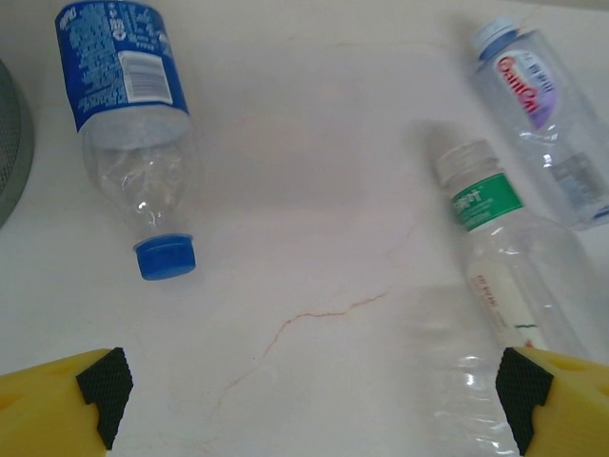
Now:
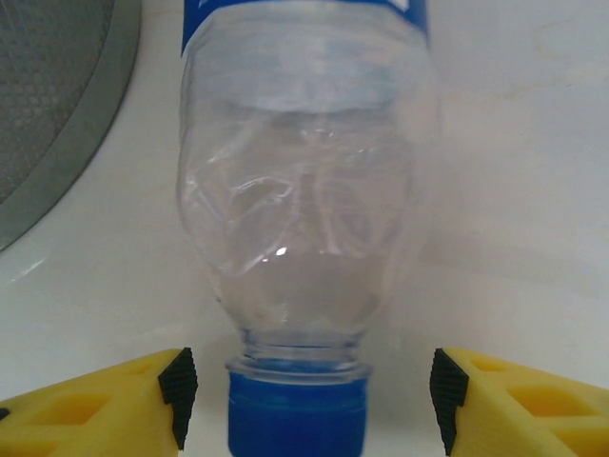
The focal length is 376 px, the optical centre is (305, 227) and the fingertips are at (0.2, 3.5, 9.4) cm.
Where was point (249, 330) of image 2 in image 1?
[140, 233]
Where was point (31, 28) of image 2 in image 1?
out of view
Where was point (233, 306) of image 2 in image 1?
[131, 223]
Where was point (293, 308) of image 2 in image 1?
[152, 220]
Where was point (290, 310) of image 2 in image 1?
[154, 221]
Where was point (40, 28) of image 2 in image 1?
out of view
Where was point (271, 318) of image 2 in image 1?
[144, 224]
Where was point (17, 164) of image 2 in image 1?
out of view
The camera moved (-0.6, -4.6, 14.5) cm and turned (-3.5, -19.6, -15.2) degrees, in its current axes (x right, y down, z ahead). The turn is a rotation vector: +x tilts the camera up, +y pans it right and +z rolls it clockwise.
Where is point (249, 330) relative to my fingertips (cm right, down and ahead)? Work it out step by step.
In image 1: (140, 233)
Lens distortion: small
Corrected for the turn = (140, 233) rotated by (3.5, 19.6, 15.2) degrees = (283, 187)
Parallax in y = 187 - 330 = -143 px
Pixels from centre = 187 - 227 = -40 px
Depth = (focal length × move down - pixels from centre × move ahead) / parallax = (376 × (-4.6) - (-40) × 14.5) / (-143) = (-1729.6 - (-580)) / (-143) = -1149.6 / (-143) = 8.0 cm
Right of the camera = (x - centre x) × depth / focal length = (249 - 305) × 8.0 / 376 = -1.2 cm
Down from the camera = (y - centre y) × depth / focal length = (330 - 227) × 8.0 / 376 = 2.2 cm
From the fingertips = (right, down, depth) - fingertips = (-1.2, 2.2, 8.0) - (0.2, 3.5, 9.4) = (-1.4, -1.3, -1.4) cm
Between the fingers? maybe
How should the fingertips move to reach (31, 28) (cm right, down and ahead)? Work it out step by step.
In image 1: out of view, so can't triangulate
Estimated depth ≈ 9.7 cm
Right of the camera = (x - centre x) × depth / focal length = (31 - 305) × 9.7 / 376 = -7.1 cm
Down from the camera = (y - centre y) × depth / focal length = (28 - 227) × 9.7 / 376 = -5.1 cm
From the fingertips = (right, down, depth) - fingertips = (-7.1, -5.1, 9.7) - (0.2, 3.5, 9.4) = (-7.3, -8.6, 0.3) cm
Between the fingers? no
